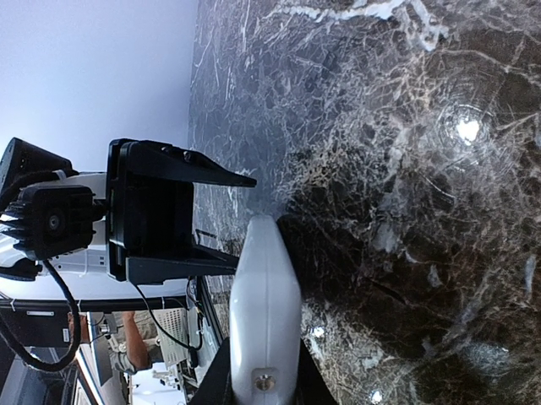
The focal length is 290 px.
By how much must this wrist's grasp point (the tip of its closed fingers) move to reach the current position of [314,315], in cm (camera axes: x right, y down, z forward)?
(2.7, 0.6, 4.8)

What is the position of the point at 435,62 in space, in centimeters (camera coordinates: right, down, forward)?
(5.1, -4.2, 6.8)

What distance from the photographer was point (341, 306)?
0.392 ft

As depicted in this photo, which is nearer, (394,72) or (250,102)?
(394,72)

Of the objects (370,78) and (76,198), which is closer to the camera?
(370,78)

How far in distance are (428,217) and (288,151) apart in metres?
0.102

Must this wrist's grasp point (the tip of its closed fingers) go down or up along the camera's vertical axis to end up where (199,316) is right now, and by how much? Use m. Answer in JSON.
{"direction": "down", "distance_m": 0.185}

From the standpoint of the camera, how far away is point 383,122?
9.3 centimetres

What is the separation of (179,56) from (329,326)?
737 millimetres

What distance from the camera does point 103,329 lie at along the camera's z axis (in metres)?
0.943

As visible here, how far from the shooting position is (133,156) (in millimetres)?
167

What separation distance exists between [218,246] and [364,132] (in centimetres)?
28.8

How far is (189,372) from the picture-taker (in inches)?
123.58

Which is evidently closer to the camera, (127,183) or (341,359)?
(341,359)

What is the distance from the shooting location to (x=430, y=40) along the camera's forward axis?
6.8cm

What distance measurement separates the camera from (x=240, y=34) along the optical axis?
0.836ft

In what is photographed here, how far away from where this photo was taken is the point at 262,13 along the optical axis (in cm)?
19.6

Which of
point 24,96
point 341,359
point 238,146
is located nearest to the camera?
point 341,359

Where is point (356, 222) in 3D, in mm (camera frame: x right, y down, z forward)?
(37, 8, 110)

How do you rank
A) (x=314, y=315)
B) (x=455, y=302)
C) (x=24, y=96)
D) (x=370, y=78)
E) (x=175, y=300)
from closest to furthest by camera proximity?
1. (x=455, y=302)
2. (x=370, y=78)
3. (x=314, y=315)
4. (x=24, y=96)
5. (x=175, y=300)

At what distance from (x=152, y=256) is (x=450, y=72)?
0.591 feet

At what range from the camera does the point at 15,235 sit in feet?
0.333

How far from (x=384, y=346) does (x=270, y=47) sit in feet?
0.634

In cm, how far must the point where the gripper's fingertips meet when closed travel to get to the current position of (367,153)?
8.1

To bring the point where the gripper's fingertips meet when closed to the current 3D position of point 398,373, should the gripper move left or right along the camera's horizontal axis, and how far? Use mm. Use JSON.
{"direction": "right", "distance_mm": 48}

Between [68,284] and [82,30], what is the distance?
0.738 m

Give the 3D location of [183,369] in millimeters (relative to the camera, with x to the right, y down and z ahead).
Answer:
(-968, 2050, 3089)
